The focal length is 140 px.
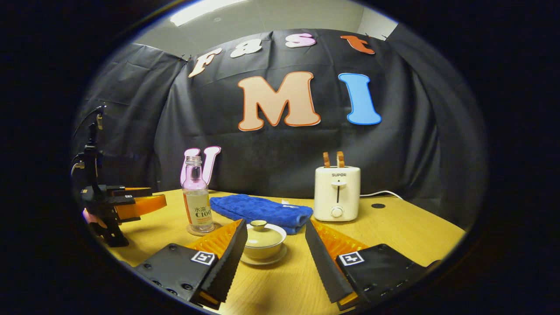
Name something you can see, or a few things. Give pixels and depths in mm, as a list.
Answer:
- folded blue towel (258, 209): 416 mm

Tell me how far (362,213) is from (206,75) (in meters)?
1.267

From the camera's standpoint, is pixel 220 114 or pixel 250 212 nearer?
pixel 250 212

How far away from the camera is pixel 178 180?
0.787 meters

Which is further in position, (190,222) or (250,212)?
(250,212)

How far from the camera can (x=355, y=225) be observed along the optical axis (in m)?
0.308

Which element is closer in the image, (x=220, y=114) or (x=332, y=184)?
(x=332, y=184)

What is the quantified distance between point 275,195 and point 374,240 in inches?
21.50

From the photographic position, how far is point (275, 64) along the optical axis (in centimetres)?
63.0

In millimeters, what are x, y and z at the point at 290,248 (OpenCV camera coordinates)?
(21, 206, 238)

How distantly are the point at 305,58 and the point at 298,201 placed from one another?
34.42 inches

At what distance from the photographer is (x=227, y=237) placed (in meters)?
0.099

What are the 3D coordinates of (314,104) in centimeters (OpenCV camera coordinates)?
(15.9, -29.8, 59.0)

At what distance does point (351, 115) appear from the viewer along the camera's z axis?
0.546 metres

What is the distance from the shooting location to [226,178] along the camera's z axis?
761 mm

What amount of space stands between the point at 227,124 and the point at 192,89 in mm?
546

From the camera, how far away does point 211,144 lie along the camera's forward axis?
74.4 cm

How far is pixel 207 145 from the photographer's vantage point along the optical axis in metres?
0.750
